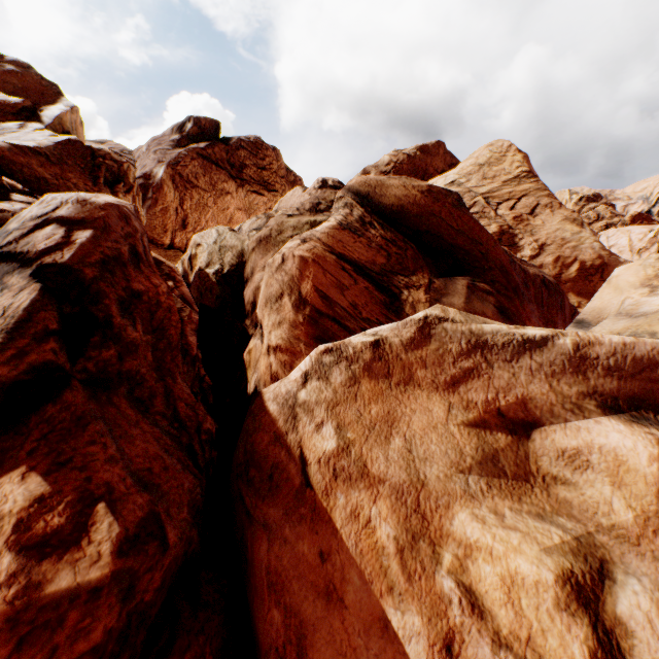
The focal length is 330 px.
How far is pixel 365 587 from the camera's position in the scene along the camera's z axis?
4004mm

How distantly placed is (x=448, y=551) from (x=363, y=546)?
3.28 feet

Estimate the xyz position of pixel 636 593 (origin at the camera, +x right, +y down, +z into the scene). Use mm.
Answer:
(2895, 2488, 3104)

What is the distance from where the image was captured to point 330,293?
27.5 feet

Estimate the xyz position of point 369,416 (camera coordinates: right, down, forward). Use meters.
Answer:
(0.59, 1.30, 4.91)

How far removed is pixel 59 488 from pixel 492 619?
177 inches

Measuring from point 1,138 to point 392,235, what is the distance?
14219 millimetres

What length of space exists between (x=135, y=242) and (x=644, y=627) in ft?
25.8

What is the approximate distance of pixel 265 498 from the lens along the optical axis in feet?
15.3

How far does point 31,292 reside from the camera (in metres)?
3.95

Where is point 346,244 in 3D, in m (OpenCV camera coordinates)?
(0.51, -2.57, 9.95)

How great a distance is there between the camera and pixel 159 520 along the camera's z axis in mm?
3572

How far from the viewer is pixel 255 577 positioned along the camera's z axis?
4.52 meters

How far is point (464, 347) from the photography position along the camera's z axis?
4762 millimetres

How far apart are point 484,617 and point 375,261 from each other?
27.7ft

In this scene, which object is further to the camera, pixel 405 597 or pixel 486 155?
pixel 486 155

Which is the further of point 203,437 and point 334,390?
point 203,437

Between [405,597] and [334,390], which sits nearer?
[405,597]

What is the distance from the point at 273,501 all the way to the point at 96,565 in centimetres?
224

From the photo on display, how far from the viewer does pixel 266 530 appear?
4605mm

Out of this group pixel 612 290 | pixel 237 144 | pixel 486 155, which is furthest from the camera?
pixel 486 155

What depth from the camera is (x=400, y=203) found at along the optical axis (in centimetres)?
1109

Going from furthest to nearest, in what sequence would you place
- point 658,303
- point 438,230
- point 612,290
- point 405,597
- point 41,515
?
point 438,230, point 612,290, point 658,303, point 405,597, point 41,515
